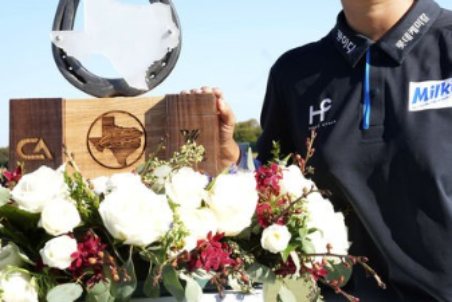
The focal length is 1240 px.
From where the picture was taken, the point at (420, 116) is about 1.91 meters away.
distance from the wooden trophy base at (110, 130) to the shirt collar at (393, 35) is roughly 0.63 meters
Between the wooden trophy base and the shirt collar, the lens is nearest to the shirt collar.
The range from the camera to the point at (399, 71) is 1.97 meters.
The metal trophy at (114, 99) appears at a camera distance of 2.31 meters.
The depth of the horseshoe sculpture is 2.34 meters.
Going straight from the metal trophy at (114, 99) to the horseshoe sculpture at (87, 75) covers 0.08 meters.
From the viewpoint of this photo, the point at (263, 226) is 1.67 meters away.
